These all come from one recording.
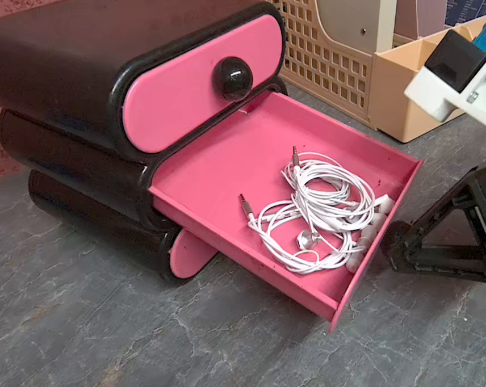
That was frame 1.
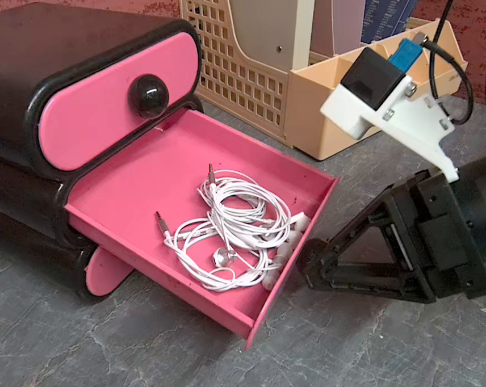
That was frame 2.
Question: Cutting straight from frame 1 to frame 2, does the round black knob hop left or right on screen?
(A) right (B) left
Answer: B

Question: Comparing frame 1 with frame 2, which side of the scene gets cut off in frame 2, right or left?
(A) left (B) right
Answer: A

